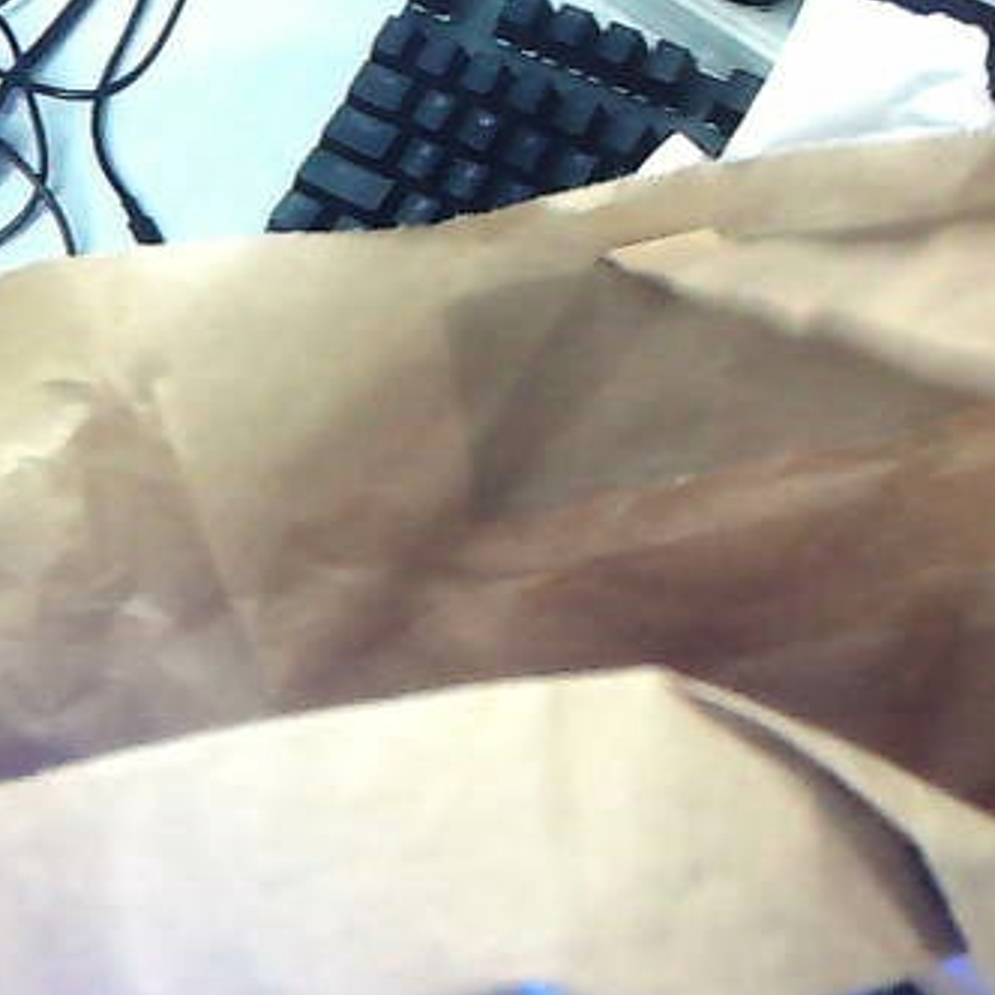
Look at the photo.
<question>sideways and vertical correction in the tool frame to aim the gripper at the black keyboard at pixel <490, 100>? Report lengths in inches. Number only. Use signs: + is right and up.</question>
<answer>[+1.7, -3.7]</answer>
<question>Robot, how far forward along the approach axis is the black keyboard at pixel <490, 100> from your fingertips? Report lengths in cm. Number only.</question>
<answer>42.0</answer>
